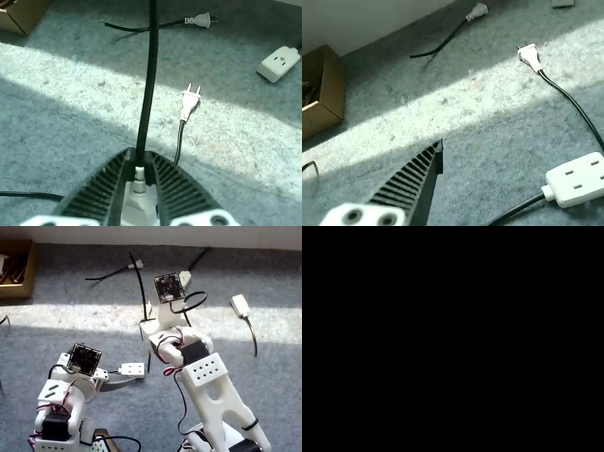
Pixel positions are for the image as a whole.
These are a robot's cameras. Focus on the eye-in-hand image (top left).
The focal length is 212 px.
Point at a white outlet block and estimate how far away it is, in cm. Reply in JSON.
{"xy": [278, 63], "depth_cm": 27.3}
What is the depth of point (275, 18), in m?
0.329
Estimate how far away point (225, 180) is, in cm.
24.1
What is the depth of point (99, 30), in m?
0.351
